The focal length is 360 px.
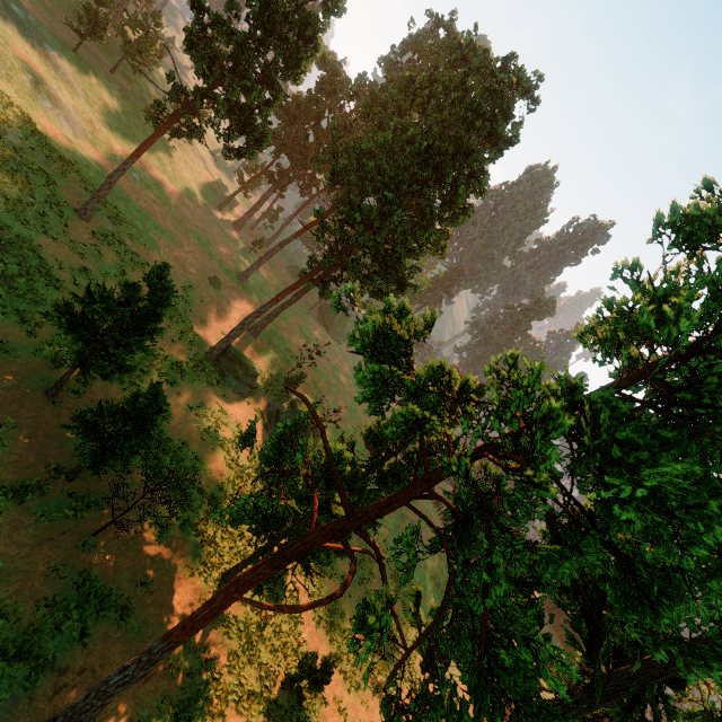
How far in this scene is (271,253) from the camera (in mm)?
45188

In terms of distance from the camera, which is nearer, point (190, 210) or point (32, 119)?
point (32, 119)

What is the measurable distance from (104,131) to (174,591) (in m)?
42.7

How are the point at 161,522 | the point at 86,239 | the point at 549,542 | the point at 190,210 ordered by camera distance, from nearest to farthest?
1. the point at 549,542
2. the point at 161,522
3. the point at 86,239
4. the point at 190,210

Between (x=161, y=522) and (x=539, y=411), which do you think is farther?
(x=161, y=522)

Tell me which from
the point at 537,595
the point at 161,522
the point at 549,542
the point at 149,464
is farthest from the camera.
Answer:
the point at 537,595

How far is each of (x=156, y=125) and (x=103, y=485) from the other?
82.8ft

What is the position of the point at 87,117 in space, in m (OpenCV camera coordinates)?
(-26.07, -23.17, 34.41)

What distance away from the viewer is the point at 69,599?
12648mm

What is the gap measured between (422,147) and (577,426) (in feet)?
76.4

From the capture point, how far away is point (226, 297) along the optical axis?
135 ft

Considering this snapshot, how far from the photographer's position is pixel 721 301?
5.59 meters

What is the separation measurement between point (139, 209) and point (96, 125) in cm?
924

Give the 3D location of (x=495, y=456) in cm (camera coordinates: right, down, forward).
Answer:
(275, 194, 736)

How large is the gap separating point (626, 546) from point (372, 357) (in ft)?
17.7

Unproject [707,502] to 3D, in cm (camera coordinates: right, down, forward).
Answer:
(377, 154, 392)

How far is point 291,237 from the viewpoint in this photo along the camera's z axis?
44469 millimetres

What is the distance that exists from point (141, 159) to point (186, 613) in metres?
44.9

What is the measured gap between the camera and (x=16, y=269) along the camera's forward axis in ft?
66.7

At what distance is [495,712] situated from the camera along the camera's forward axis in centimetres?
502

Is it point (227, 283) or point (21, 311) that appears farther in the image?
point (227, 283)

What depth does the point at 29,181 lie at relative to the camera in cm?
2384

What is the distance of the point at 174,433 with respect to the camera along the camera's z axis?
23.0 m
